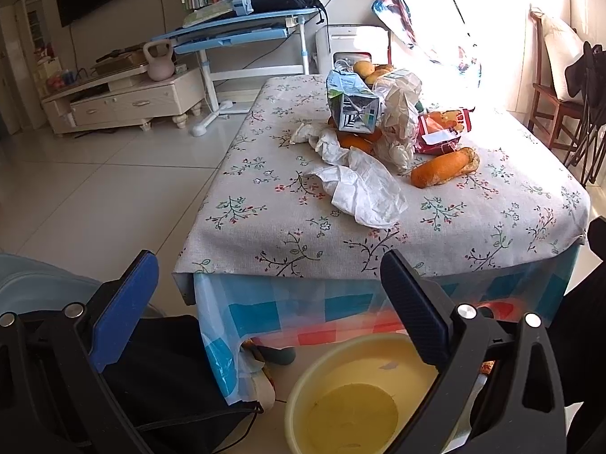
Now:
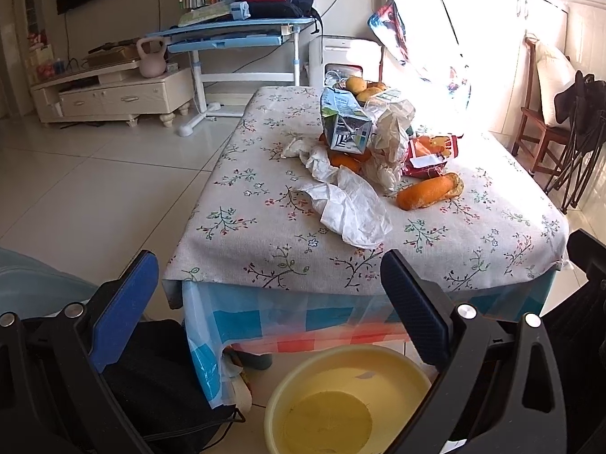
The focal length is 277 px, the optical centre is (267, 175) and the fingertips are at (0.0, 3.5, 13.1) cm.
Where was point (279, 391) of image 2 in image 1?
[300, 386]
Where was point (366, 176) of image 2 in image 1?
[378, 156]
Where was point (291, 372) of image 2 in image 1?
[312, 365]
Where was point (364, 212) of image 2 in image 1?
[378, 192]
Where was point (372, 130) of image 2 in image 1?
[381, 109]
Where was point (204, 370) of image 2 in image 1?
[219, 366]
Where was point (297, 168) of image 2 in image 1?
[307, 153]
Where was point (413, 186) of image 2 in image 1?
[427, 163]
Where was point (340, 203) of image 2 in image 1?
[352, 184]
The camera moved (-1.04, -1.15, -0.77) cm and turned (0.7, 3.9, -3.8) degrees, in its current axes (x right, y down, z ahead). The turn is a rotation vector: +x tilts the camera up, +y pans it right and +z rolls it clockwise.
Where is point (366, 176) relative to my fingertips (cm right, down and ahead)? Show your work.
Same point in image 1: (378, 156)
Lens distortion: small
With the camera's turn undone = (378, 156) rotated by (-0.7, -3.9, 3.8) degrees = (357, 166)
Shift in y = 166 − 176 = -10 px
Pixels from centre = 166 − 175 = -9 px
Depth = (focal length × move down − pixels from centre × move ahead) / shift = (277 × (-1.15) − (-9) × (-0.77)) / (-10) = (-318.55 − 6.93) / (-10) = -325.48 / (-10) = 32.5 cm
Right of the camera ≈ 12.1 cm
Down from the camera ≈ 0.2 cm
Offset = (right, down, depth) − fingertips = (12.1, 0.2, 32.5) − (0.0, 3.5, 13.1) = (12.1, -3.3, 19.4) cm
Between the fingers? no
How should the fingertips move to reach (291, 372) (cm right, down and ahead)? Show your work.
Same point in image 1: (312, 365)
Lens distortion: too large to triangulate
Estimated depth ≈ 28.2 cm
Right of the camera ≈ 3.0 cm
Down from the camera ≈ 24.7 cm
Offset = (right, down, depth) − fingertips = (3.0, 24.7, 28.2) − (0.0, 3.5, 13.1) = (3.0, 21.2, 15.1) cm
Between the fingers? no
